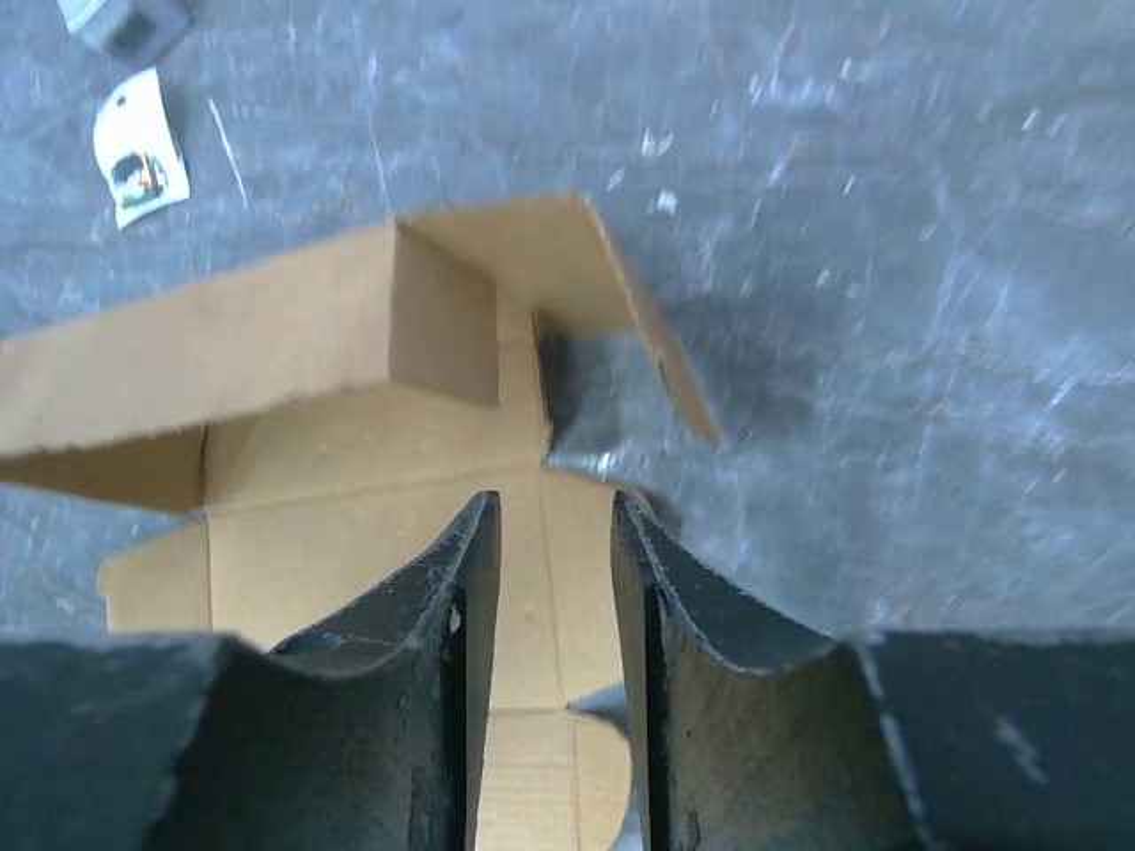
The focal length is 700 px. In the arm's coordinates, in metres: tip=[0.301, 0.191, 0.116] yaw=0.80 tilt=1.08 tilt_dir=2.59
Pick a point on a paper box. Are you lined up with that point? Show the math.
Paper box: at (250, 408)
Where the gripper would land if it went straight down: (664, 519)
Gap right in the picture: about -0.096 m
Gap up in the picture: about 0.031 m
Picture right, in the arm's axes = (cos(yaw), sin(yaw)) = (cos(0.80), sin(0.80)) = (0.697, 0.717)
Picture up, in the arm's axes = (-sin(yaw), cos(yaw)) = (-0.717, 0.697)
Move = gap right * picture right + gap up * picture up = -0.096 * (0.697, 0.717) + 0.031 * (-0.717, 0.697) = (-0.089, -0.047) m
Target = tip + move = (0.301, 0.191) + (-0.089, -0.047) = (0.212, 0.144) m
Distance to move = sqrt((-0.089)^2 + (-0.047)^2) = 0.101 m
Lined up (within 0.02 m)? 0.101 >= 0.02, so no
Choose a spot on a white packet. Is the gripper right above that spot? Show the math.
White packet: at (135, 149)
Where the gripper would land if it went straight down: (664, 519)
Gap right in the picture: about -0.267 m
Gap up in the picture: about 0.193 m
Picture right, in the arm's axes = (cos(yaw), sin(yaw)) = (cos(0.80), sin(0.80)) = (0.697, 0.717)
Picture up, in the arm's axes = (-sin(yaw), cos(yaw)) = (-0.717, 0.697)
Move = gap right * picture right + gap up * picture up = -0.267 * (0.697, 0.717) + 0.193 * (-0.717, 0.697) = (-0.324, -0.057) m
Target = tip + move = (0.301, 0.191) + (-0.324, -0.057) = (-0.023, 0.134) m
Distance to move = sqrt((-0.324)^2 + (-0.057)^2) = 0.329 m
Lined up (within 0.02 m)? 0.329 >= 0.02, so no
